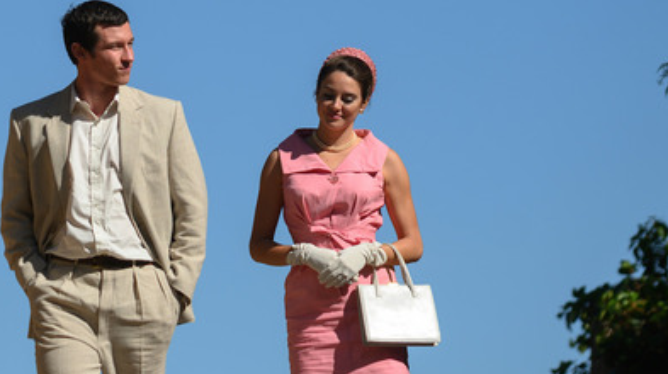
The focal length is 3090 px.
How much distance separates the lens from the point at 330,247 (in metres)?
14.1

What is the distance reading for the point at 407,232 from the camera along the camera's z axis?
1443 centimetres

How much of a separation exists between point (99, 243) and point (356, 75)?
199 centimetres

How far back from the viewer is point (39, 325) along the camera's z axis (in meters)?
12.8

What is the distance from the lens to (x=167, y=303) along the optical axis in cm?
1299

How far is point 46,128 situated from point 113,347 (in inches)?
40.4

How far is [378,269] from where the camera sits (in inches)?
560

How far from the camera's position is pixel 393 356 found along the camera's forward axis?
1388cm

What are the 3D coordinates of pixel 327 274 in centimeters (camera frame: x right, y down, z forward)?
(-3, 39, 1366)

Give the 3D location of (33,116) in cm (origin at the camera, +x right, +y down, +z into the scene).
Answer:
(-130, -31, 1334)

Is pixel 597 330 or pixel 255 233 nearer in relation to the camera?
pixel 255 233

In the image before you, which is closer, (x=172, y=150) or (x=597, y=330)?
(x=172, y=150)

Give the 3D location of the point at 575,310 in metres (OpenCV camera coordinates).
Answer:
(2.26, 1.16, 29.08)

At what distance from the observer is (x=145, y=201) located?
13.0 m

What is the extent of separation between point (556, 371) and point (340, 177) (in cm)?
1655

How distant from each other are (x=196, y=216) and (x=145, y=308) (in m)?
0.63

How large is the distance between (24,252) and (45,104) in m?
0.78

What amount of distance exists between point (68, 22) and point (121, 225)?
1022 millimetres

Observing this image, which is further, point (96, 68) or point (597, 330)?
point (597, 330)

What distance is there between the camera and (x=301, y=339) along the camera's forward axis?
14.1m

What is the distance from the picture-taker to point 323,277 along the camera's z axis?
44.9ft
